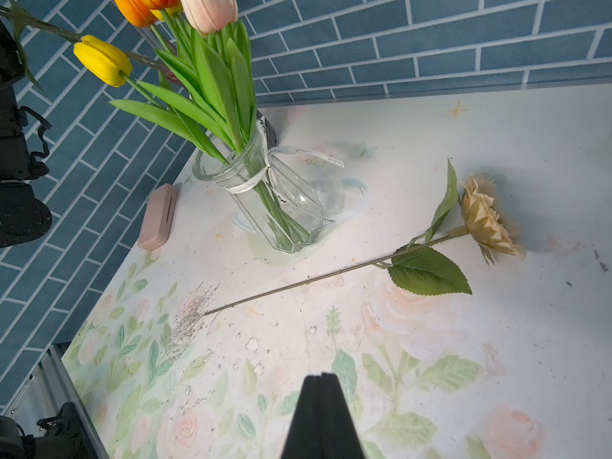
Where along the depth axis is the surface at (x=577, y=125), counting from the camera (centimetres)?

roughly 30.8 cm

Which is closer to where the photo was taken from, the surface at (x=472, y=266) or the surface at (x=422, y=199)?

the surface at (x=472, y=266)

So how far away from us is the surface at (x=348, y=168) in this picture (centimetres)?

roughly 44.7 cm

